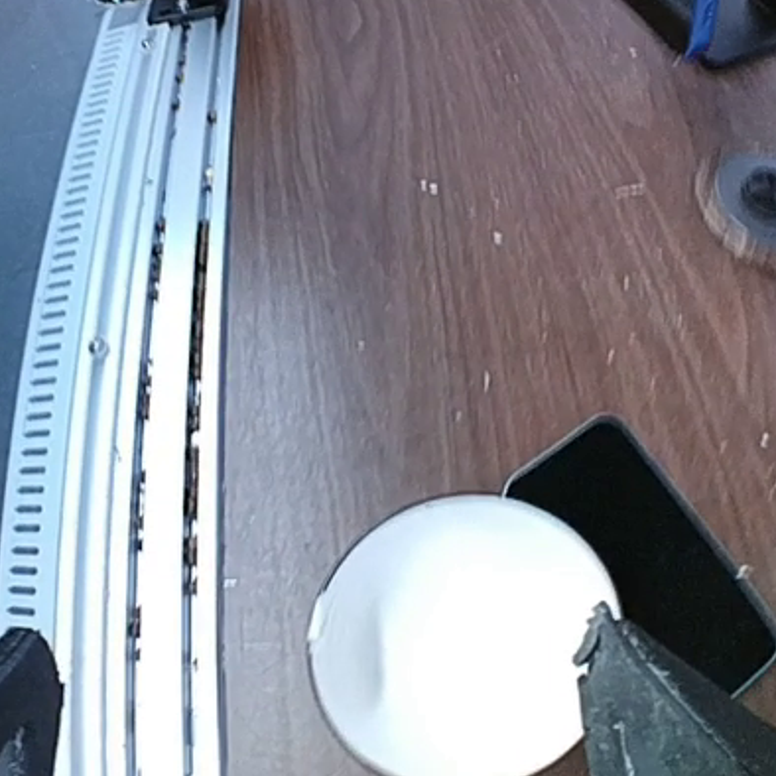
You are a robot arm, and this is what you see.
Along the gripper's forward direction, how far do the fingertips have left to the dark phone at pixel (654, 546), in meters? Return JSON. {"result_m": 0.135}
Along the gripper's forward direction, how far do the fingertips have left to the bowl at pixel (457, 635), in meters? Return JSON. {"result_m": 0.090}
Align with the bowl at pixel (457, 635): left or right? Return JSON. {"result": "right"}
